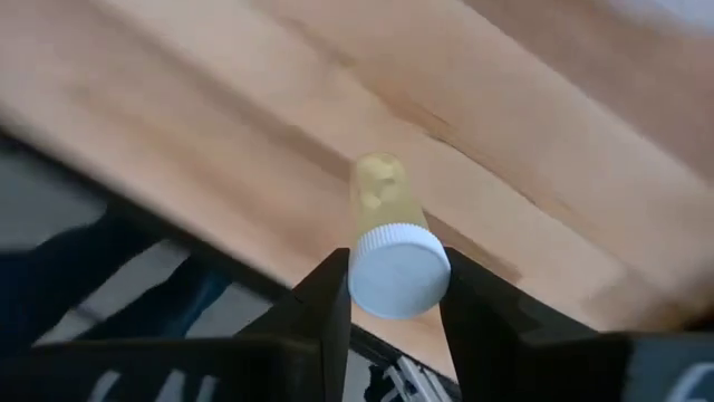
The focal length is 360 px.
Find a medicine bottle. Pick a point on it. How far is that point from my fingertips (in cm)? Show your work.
Where the fingertips would meet: at (399, 262), depth ≈ 10.9 cm
Medicine bottle: at (389, 251), depth ≈ 8.5 cm
Ahead = object depth - fingertip depth = 8.5 - 10.9 = -2.4 cm
Right of the fingertips ≈ -0.5 cm
Down from the fingertips ≈ -0.6 cm
Distance = √(ahead² + right² + down²) = √((-2.4)² + (-0.5)² + (-0.6)²) = 2.5 cm
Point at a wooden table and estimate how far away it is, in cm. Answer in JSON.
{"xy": [524, 212], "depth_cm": 18.5}
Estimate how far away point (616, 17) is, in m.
0.143
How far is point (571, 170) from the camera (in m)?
0.172
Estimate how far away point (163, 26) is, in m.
0.171
